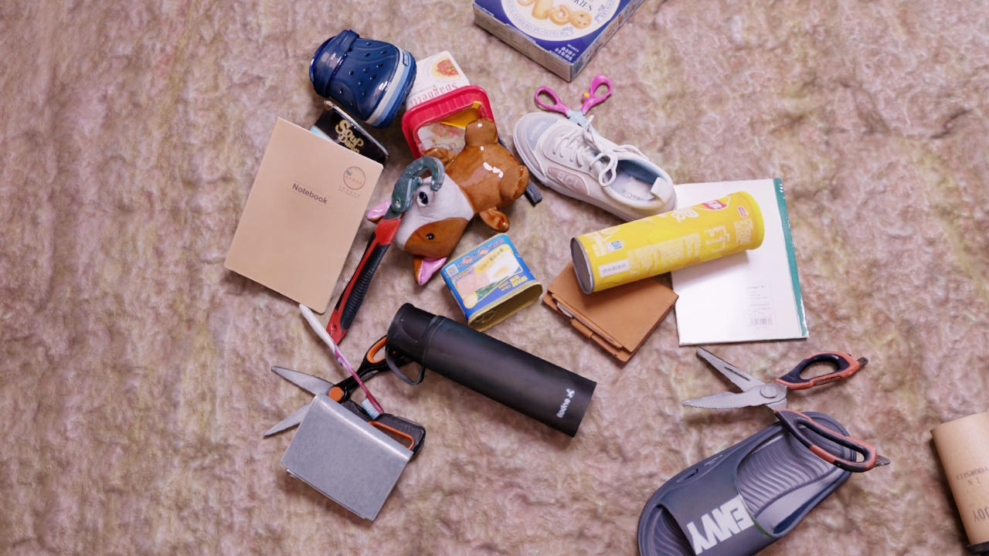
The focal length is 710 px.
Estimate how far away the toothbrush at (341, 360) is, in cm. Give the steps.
Opposite edges: (299, 303), (383, 412)
Actual span parallel to the image plane ≈ 16.8 cm
Apparent span = √((383 − 299)² + (412 − 303)²) = 138 px
Distance = focal length × actual span ÷ apparent span = 710 × 16.8 ÷ 138 = 86.4 cm
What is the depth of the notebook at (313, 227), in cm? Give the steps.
Opposite edges: (333, 140), (272, 290)
Actual span parallel to the image plane ≈ 20.3 cm
Apparent span = √((333 − 272)² + (290 − 140)²) = 162 px
Distance = focal length × actual span ÷ apparent span = 710 × 20.3 ÷ 162 = 89.0 cm
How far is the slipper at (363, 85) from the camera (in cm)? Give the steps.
Opposite edges: (316, 52), (406, 97)
Actual span parallel to the image plane ≈ 13.2 cm
Apparent span = √((406 − 316)² + (97 − 52)²) = 101 px
Distance = focal length × actual span ÷ apparent span = 710 × 13.2 ÷ 101 = 92.8 cm
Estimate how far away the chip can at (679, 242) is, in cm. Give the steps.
Opposite edges: (574, 267), (762, 216)
Actual span parallel to the image plane ≈ 22.7 cm
Apparent span = √((762 − 574)² + (267 − 216)²) = 195 px
Distance = focal length × actual span ÷ apparent span = 710 × 22.7 ÷ 195 = 82.7 cm
